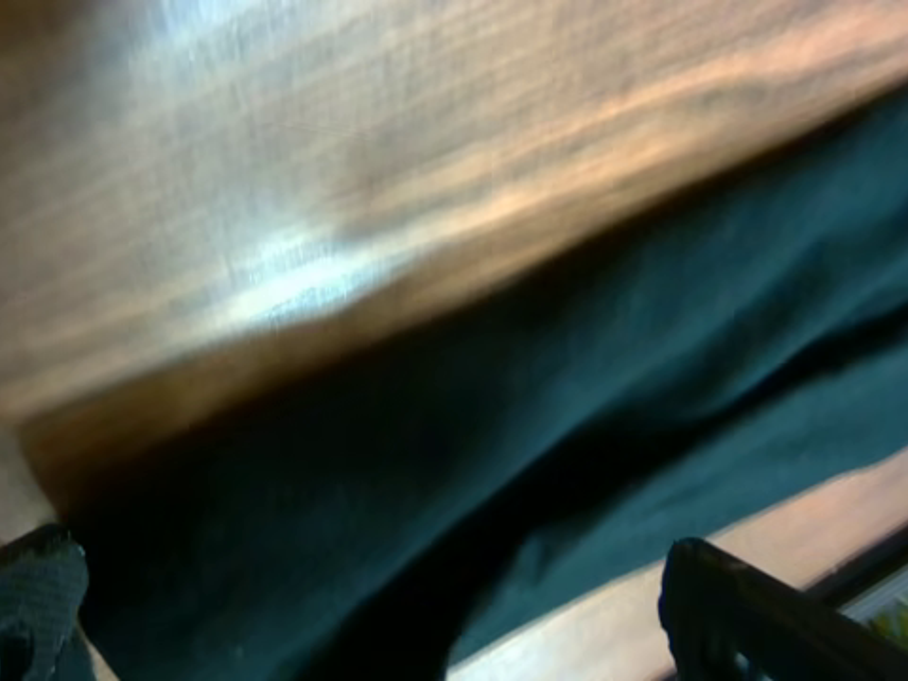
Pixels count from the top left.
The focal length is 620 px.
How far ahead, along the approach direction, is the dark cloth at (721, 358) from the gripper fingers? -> Approximately 77 mm.
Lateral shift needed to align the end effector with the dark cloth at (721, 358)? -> Right: 96 mm.
